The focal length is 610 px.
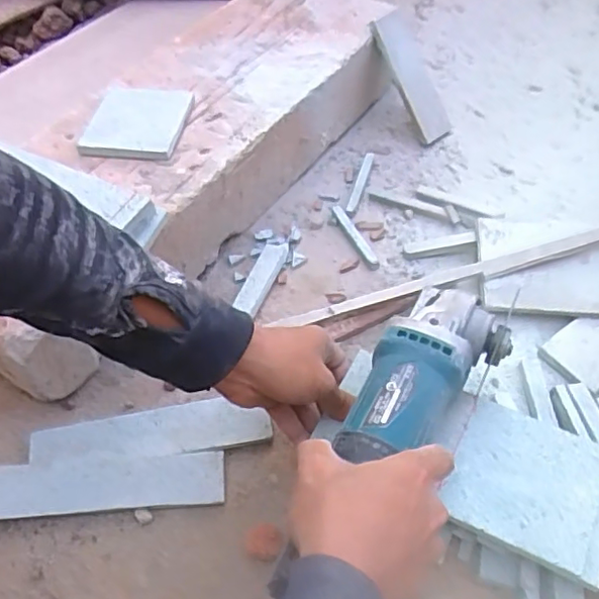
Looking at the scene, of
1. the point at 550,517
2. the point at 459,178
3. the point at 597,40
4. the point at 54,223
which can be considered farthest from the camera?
the point at 597,40

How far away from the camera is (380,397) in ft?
1.303

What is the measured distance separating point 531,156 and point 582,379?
0.323 metres

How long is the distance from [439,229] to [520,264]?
0.102 meters

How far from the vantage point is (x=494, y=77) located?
0.847m

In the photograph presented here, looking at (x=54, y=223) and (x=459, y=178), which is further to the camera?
(x=459, y=178)

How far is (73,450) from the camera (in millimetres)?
496

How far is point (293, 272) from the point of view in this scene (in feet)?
2.072

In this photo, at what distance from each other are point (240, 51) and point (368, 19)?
0.510 ft

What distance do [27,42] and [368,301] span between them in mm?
748

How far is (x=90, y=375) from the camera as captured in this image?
552 mm

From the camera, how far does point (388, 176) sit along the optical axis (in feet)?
2.382

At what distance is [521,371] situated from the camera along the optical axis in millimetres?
549

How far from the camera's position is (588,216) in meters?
0.676

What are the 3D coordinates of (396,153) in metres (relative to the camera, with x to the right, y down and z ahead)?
(0.117, -0.177, 0.750)

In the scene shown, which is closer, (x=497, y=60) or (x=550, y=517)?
(x=550, y=517)

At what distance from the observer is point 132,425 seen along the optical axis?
1.688ft

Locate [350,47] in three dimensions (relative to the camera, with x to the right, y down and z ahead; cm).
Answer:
(5.7, -28.5, 70.5)

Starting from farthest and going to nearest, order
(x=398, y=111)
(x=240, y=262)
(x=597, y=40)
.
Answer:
(x=597, y=40), (x=398, y=111), (x=240, y=262)

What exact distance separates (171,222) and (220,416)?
0.586 feet

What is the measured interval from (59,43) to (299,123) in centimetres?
47.6

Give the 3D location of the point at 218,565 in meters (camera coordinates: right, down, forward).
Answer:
(-0.060, 0.198, 0.450)
